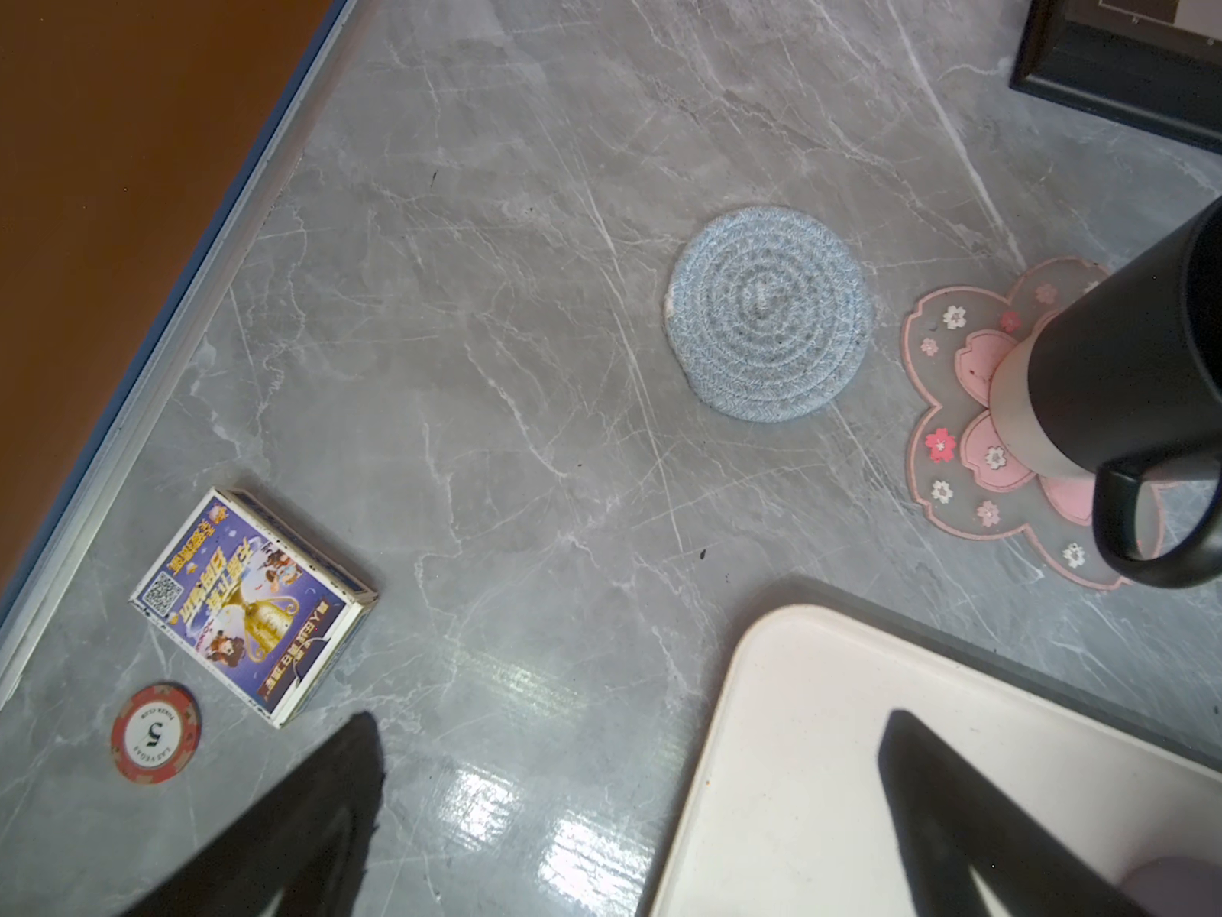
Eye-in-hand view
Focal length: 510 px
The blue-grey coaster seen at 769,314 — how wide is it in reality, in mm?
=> I'd put it at 105 mm.
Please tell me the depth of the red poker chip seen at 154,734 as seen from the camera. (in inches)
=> Depth: 9.3 in.
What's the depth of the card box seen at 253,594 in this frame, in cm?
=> Around 23.0 cm.
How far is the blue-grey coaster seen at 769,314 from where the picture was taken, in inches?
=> Depth: 10.3 in.
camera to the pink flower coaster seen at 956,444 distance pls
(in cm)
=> 25.3 cm.
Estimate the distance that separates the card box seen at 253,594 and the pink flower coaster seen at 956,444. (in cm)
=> Roughly 33.6 cm.
